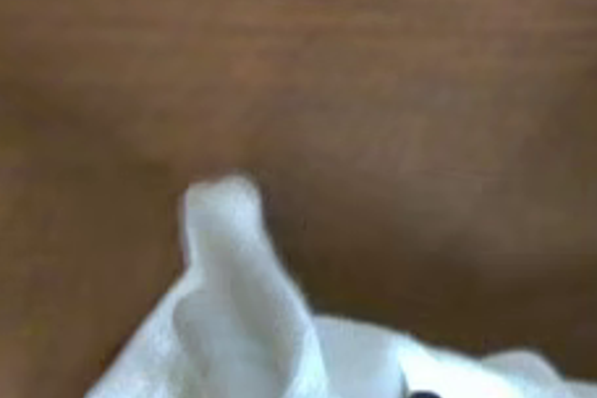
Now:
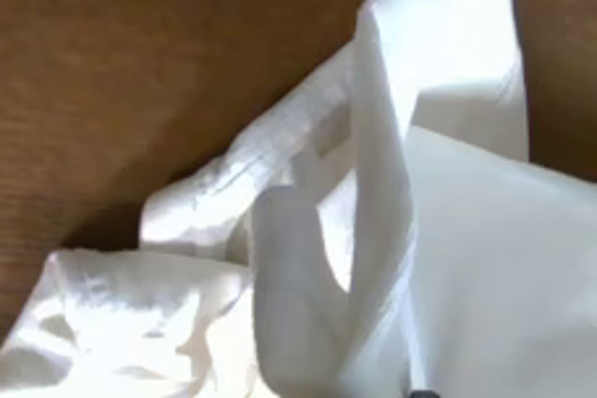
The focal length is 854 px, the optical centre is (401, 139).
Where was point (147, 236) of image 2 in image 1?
out of view
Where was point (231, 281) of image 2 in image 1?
out of view
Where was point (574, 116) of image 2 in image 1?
[393, 297]
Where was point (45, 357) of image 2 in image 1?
out of view
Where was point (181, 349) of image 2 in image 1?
out of view
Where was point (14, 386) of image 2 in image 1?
out of view
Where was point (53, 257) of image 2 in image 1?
out of view
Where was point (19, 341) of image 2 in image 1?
out of view
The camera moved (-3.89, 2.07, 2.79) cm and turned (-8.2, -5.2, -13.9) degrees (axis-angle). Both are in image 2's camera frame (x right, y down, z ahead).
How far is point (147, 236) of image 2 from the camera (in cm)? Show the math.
In image 1: out of view, so can't triangulate
Depth by eye: about 23.3 cm
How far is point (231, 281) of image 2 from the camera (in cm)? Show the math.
In image 1: out of view, so can't triangulate
Depth by eye: about 22.8 cm
